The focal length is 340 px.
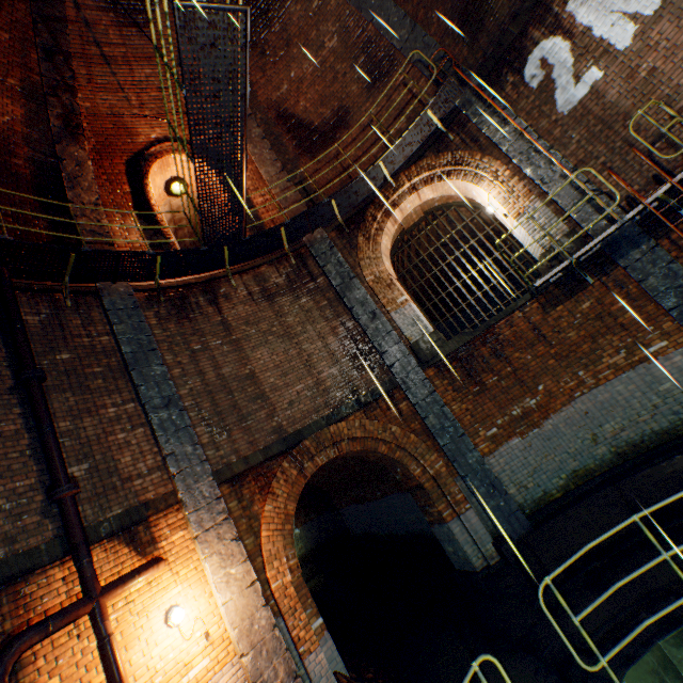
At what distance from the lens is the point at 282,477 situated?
7242 mm

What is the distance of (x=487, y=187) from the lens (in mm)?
8805

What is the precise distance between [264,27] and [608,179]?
10119 mm

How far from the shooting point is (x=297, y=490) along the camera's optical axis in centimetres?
737

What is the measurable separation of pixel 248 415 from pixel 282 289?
3.73 meters

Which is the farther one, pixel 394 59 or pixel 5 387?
pixel 394 59

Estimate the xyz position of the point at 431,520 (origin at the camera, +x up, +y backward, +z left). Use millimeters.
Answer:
(-4327, -8266, -2183)

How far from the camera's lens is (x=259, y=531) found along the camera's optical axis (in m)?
6.64

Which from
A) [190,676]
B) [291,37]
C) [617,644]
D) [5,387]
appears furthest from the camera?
[291,37]

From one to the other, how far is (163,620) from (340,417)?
4.75 m

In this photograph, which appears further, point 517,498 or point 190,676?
point 517,498

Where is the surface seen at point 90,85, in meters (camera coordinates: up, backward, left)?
(6.60, -8.81, 6.49)

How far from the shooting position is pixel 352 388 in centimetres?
876

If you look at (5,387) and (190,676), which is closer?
(190,676)

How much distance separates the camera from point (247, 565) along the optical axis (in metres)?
6.05

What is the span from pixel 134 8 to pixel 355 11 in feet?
19.3

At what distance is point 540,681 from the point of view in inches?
193

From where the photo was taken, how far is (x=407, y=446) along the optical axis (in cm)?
816

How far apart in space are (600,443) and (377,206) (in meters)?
8.17

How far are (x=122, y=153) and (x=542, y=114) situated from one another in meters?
10.7

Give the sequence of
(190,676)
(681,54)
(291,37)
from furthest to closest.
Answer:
1. (291,37)
2. (681,54)
3. (190,676)

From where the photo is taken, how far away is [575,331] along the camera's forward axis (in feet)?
25.8

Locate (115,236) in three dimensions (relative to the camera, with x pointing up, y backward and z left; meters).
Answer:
(2.67, -8.68, 5.74)
